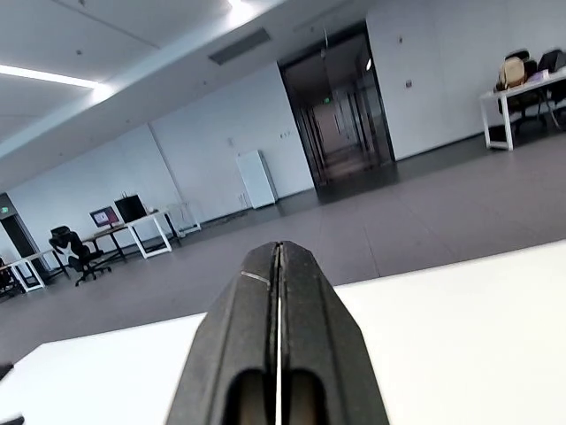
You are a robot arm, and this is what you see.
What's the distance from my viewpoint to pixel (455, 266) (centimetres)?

42.3

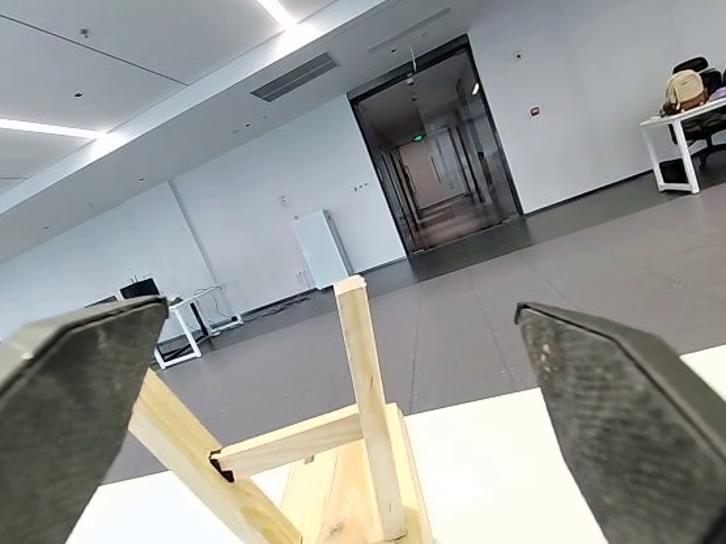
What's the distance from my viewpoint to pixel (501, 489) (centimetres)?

33.9

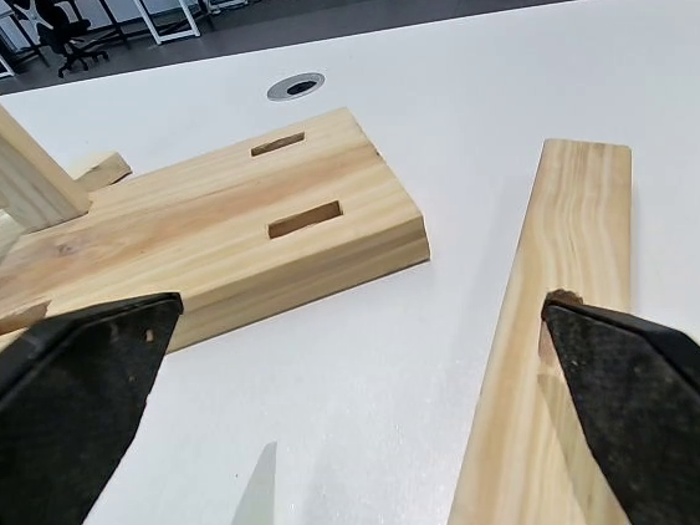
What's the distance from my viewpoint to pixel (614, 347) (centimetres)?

6.8

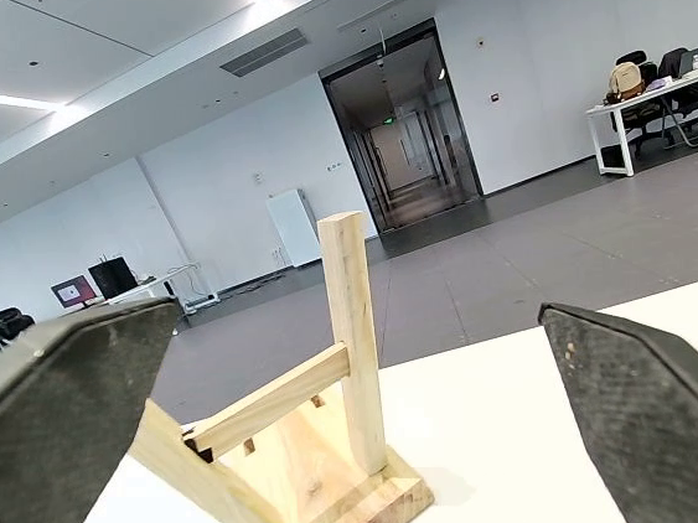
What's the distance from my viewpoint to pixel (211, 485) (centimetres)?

25.0

